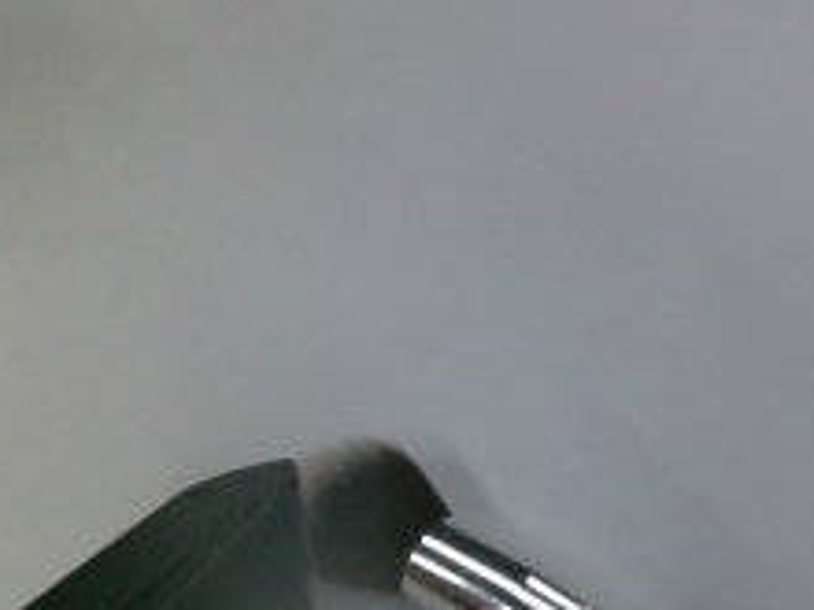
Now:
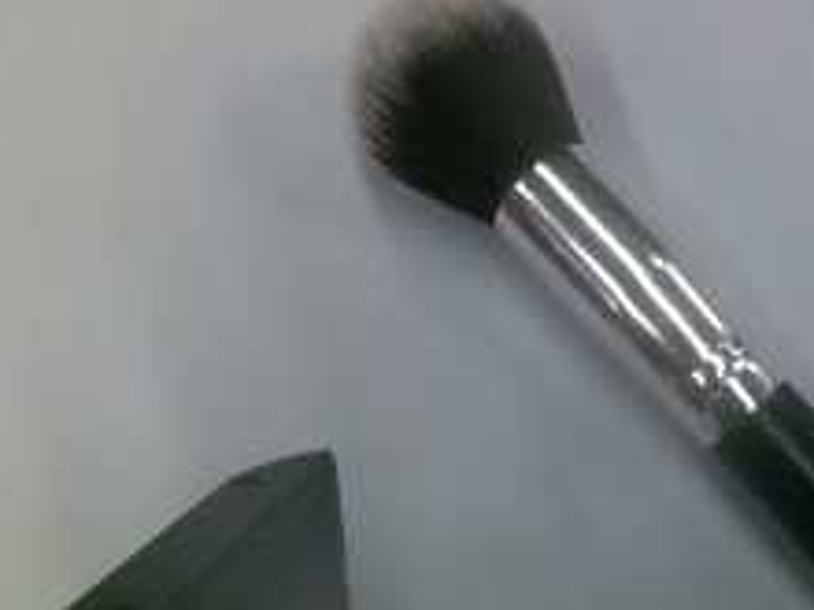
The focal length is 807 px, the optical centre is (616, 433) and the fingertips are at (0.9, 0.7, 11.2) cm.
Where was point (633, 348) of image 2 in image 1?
out of view
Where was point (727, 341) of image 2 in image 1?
out of view
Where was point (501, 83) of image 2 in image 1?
[387, 491]
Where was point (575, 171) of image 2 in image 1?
[450, 535]
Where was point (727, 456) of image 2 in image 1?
out of view
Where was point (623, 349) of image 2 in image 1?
out of view
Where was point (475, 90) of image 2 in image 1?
[369, 500]
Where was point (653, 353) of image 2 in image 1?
out of view
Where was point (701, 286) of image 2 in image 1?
[561, 586]
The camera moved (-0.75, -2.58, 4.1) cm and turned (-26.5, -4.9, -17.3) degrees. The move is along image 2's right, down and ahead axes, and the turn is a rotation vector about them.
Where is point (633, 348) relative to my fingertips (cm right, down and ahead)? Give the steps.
In image 1: out of view, so can't triangulate
Depth by eye: about 12.8 cm
Right of the camera = (x - centre x) * depth / focal length = (633 - 616) * 12.8 / 807 = 0.3 cm
Down from the camera = (y - centre y) * depth / focal length = (348 - 433) * 12.8 / 807 = -1.3 cm
Offset = (right, down, depth) - fingertips = (0.3, -1.3, 12.8) - (0.9, 0.7, 11.2) = (-0.6, -2.0, 1.6) cm
Between the fingers? no
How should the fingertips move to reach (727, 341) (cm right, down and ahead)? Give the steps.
In image 1: out of view, so can't triangulate
Depth by eye: about 12.2 cm
Right of the camera = (x - centre x) * depth / focal length = (727 - 616) * 12.2 / 807 = 1.7 cm
Down from the camera = (y - centre y) * depth / focal length = (341 - 433) * 12.2 / 807 = -1.4 cm
Offset = (right, down, depth) - fingertips = (1.7, -1.4, 12.2) - (0.9, 0.7, 11.2) = (0.8, -2.1, 1.0) cm
Between the fingers? no
